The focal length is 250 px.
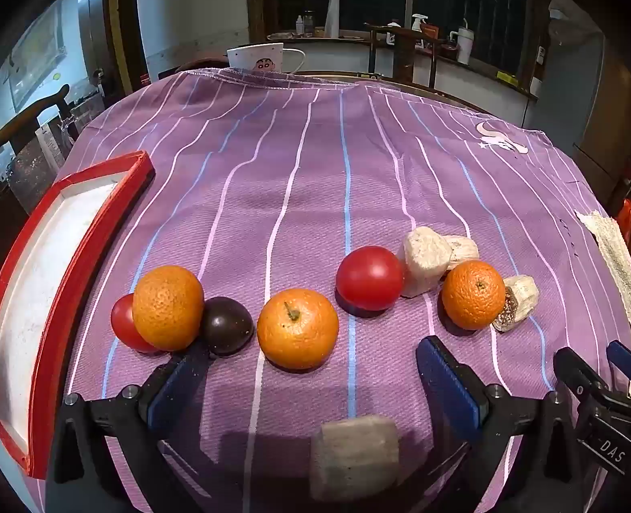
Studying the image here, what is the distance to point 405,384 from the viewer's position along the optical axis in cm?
9.7

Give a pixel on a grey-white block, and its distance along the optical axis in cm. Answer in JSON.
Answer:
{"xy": [355, 455], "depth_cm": 5.8}

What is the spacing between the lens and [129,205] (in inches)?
6.64

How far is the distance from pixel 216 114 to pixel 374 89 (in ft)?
0.915

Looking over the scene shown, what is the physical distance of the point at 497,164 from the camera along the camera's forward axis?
0.227m

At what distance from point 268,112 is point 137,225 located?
0.233 metres

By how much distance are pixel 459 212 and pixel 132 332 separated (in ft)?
0.735

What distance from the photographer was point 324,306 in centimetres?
9.8

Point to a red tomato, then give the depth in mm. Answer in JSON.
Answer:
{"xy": [125, 322], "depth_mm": 87}

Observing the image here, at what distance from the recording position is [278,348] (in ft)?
0.293

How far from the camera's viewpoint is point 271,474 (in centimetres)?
7.2

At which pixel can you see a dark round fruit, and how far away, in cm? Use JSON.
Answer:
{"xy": [226, 325], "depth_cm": 9.7}

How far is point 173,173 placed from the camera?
0.202 m

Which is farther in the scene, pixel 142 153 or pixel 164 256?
pixel 142 153

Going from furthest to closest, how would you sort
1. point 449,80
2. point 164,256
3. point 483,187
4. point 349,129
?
1. point 449,80
2. point 349,129
3. point 483,187
4. point 164,256

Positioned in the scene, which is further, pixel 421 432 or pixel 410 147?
pixel 410 147

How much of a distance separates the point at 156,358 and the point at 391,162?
224 mm

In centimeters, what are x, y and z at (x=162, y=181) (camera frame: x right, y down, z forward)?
(-14.8, -7.4, 19.9)

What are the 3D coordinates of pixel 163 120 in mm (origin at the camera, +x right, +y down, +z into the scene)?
(-219, -200, 270)

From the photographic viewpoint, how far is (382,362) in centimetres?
10.5
